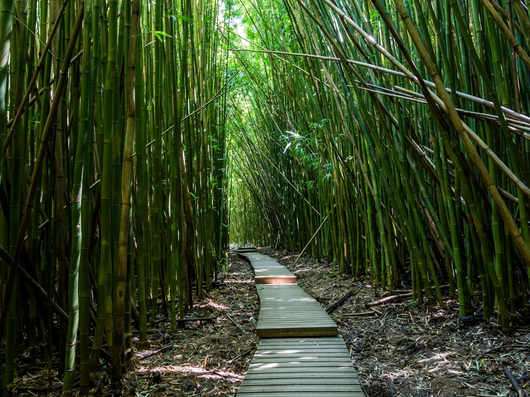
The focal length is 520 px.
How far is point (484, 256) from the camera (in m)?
4.357
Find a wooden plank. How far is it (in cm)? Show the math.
Location: (300, 388)
Endpoints: (239, 388), (360, 388)
Size in pixels = 360 − 239 = 121 px
Actual size ≈ 90.0 cm
Depth = focal length × actual size / size in pixels = 520 × 90.0 / 121 = 386.8 cm
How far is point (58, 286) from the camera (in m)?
4.028
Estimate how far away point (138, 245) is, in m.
4.371
